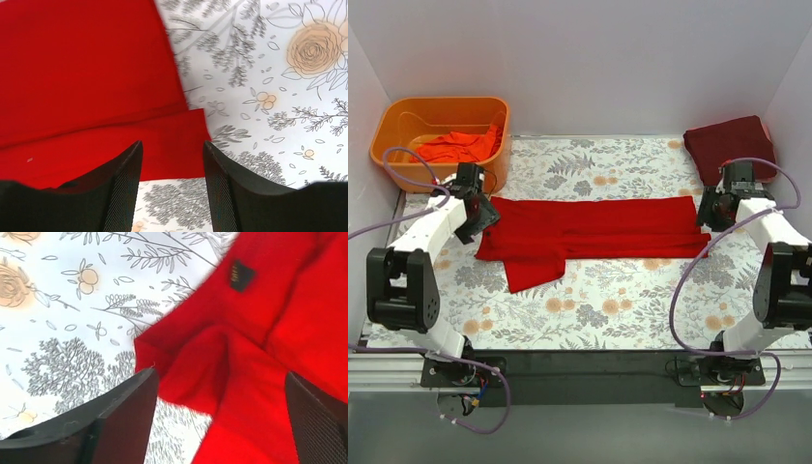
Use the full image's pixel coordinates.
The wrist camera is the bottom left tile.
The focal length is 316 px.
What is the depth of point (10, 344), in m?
0.205
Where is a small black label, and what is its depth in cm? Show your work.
Location: (242, 277)
Edges: (231, 286), (246, 266)
Size in the image = sqrt((246 - 231)^2 + (286 - 266)^2) = 25 px
True size ≈ 1.6 cm
Depth = focal length * true size / size in the image = 316 * 1.6 / 25 = 20.2 cm
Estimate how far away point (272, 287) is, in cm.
20.1
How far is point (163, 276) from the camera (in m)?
0.196
